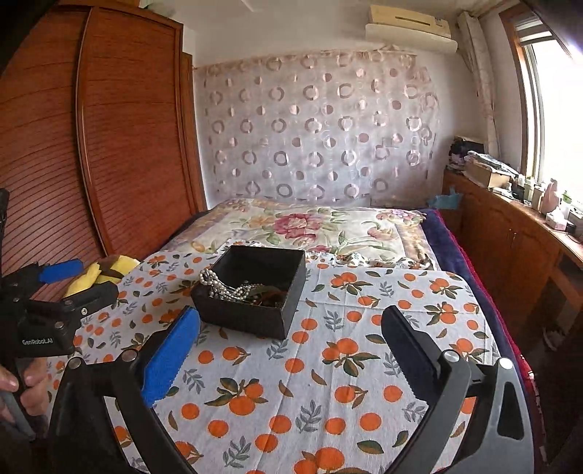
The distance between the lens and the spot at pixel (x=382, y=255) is 90 centimetres.
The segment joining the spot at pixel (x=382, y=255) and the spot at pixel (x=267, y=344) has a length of 77 centimetres.
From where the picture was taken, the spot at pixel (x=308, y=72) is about 158 centimetres away.
